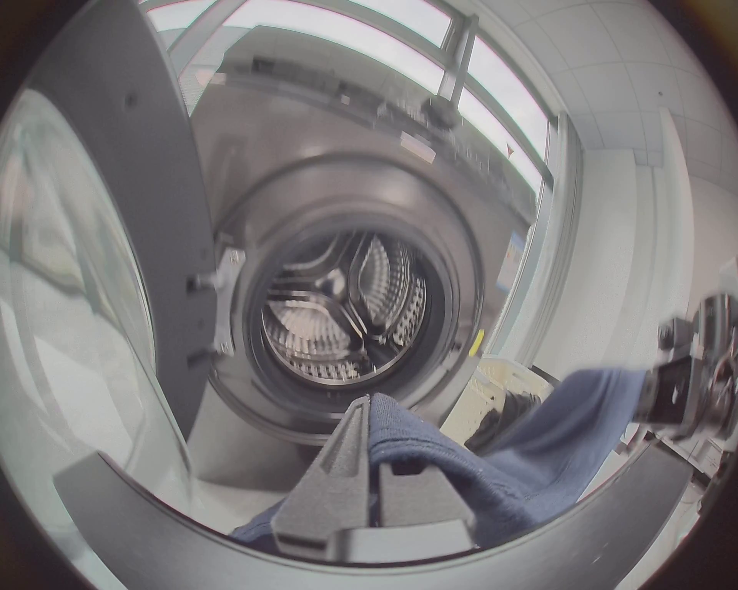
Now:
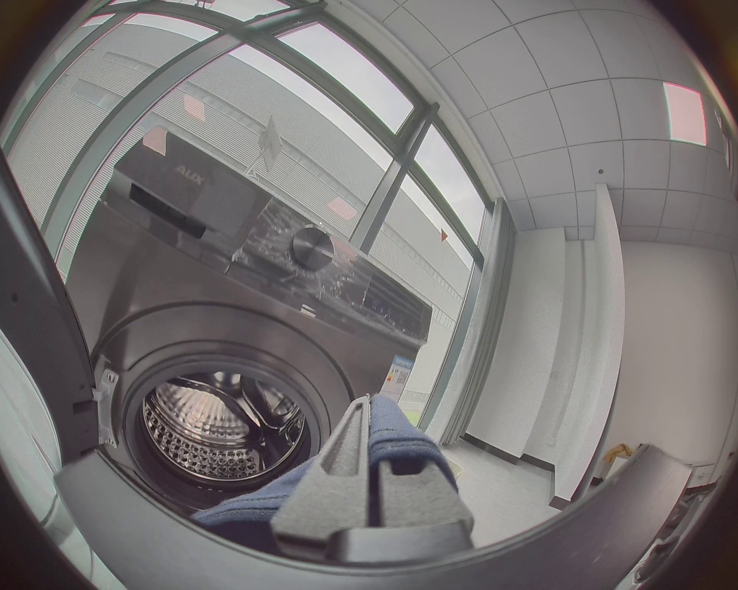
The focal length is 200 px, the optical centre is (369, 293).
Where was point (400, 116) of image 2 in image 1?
[440, 29]
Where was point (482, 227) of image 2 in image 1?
[548, 143]
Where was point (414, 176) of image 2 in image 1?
[471, 89]
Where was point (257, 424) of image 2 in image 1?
[359, 334]
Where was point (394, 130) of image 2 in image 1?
[438, 44]
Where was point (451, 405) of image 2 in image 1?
[523, 331]
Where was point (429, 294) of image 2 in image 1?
hidden
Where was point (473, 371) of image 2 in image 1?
[546, 297]
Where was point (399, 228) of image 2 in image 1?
hidden
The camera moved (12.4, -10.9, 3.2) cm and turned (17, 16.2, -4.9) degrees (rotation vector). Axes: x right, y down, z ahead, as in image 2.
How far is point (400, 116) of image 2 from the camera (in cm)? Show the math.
Match in image 1: (440, 29)
Lens distortion: too large to triangulate
Estimated depth ≈ 131.8 cm
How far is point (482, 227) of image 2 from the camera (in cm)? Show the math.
Match in image 1: (548, 143)
Lens distortion: too large to triangulate
Estimated depth ≈ 216.3 cm
